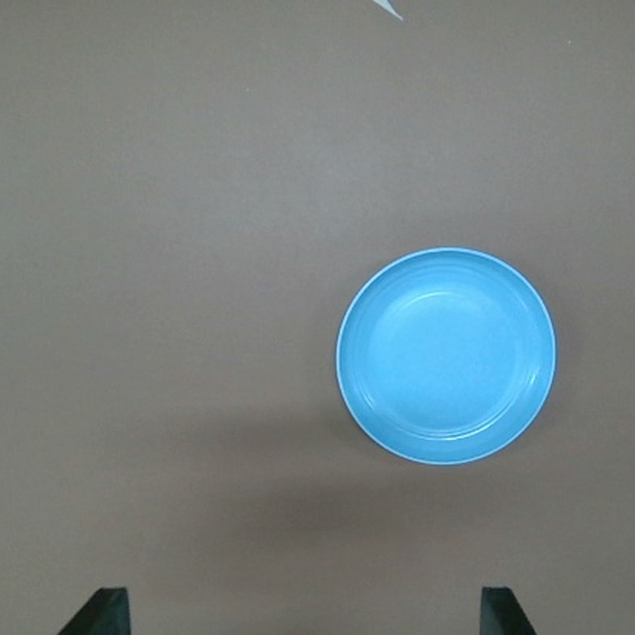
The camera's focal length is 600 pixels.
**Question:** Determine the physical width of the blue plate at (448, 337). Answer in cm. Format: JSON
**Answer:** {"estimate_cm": 19.5}

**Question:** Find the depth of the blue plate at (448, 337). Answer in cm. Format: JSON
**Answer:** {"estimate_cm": 55.1}

